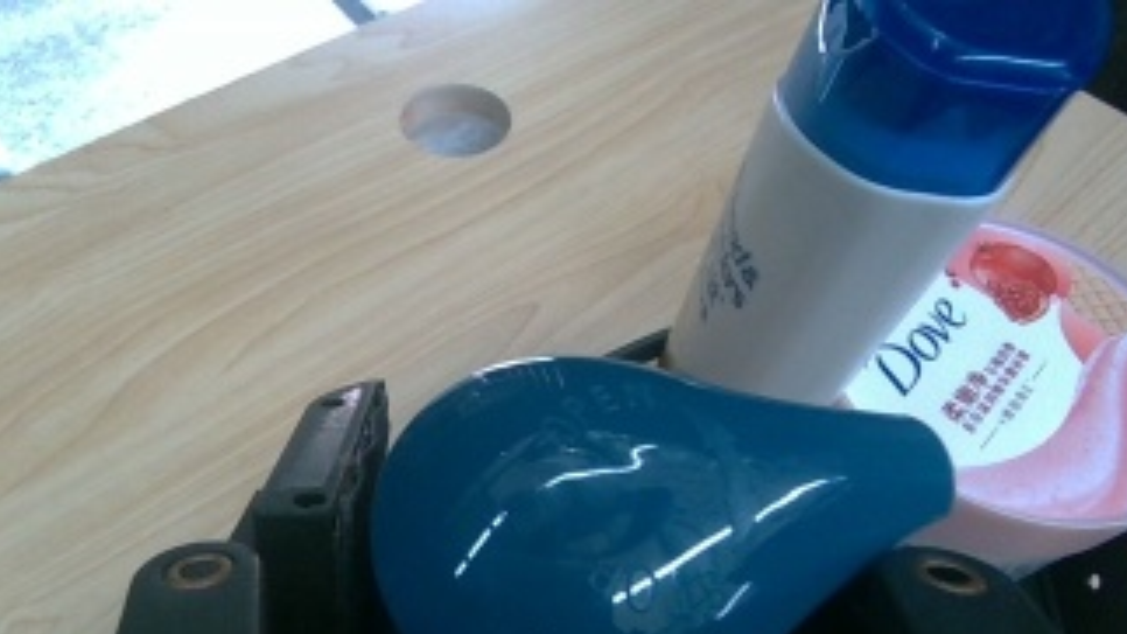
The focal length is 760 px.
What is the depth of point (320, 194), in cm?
31.7
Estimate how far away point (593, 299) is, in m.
0.289
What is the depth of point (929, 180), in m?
0.107
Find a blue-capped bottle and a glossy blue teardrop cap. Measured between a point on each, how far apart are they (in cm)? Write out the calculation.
Blue-capped bottle: pixel (925, 85), depth ≈ 9.8 cm
Glossy blue teardrop cap: pixel (624, 516), depth ≈ 7.2 cm
Difference across the image ≈ 7.0 cm
Depth difference = 9.8 - 7.2 = 2.6 cm
Total distance = √(difference across the image² + depth difference²) = √(7.0² + 2.6²) = 7.5 cm
